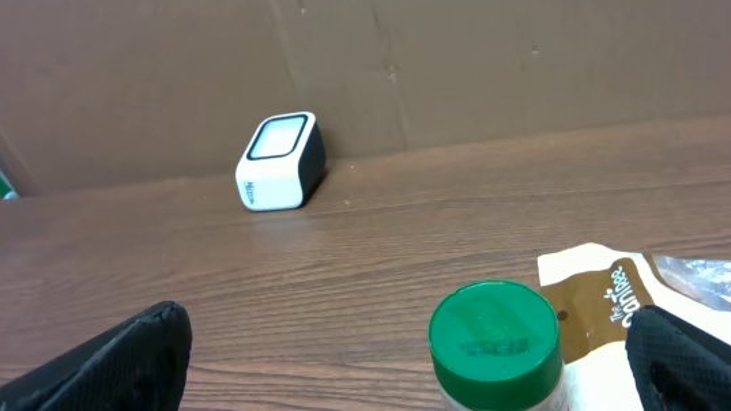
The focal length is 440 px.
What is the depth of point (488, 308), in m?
0.23
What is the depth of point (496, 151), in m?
0.58
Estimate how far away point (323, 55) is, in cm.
61.7
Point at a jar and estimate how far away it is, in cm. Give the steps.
Location: (494, 328)
Endpoints: (430, 345), (558, 345)
Size in pixels = 558 - 430 = 128 px
Physical size ≈ 6.1 cm
Depth = focal length × physical size / size in pixels = 440 × 6.1 / 128 = 21.0 cm
